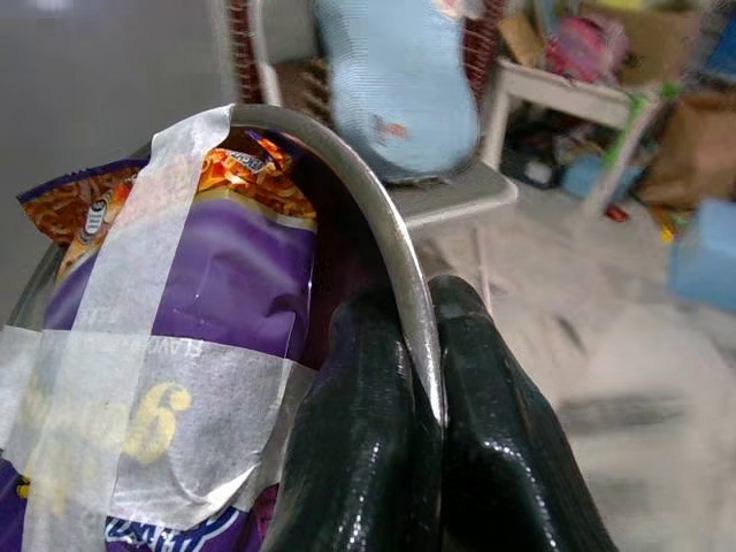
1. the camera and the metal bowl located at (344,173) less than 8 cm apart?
no
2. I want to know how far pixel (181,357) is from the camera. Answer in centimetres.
approx. 9.9 cm
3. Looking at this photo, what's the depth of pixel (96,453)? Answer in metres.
approx. 0.099 m
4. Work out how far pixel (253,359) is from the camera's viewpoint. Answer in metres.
approx. 0.104 m
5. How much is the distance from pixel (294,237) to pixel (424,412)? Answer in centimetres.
approx. 6.5 cm
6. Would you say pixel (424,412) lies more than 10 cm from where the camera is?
no
